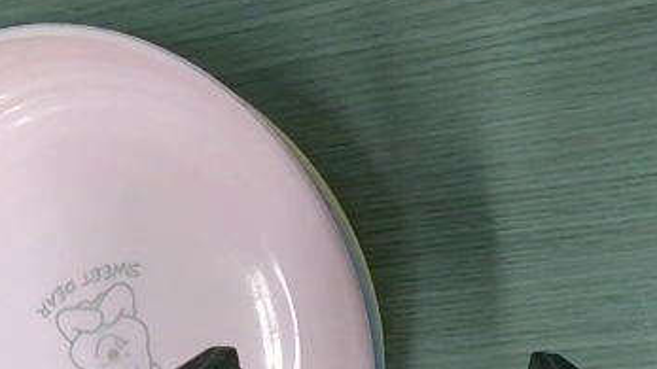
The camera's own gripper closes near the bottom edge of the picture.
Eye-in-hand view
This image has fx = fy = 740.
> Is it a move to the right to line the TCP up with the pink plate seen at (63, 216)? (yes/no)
No.
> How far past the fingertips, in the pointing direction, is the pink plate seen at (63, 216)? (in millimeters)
Roughly 85 mm.
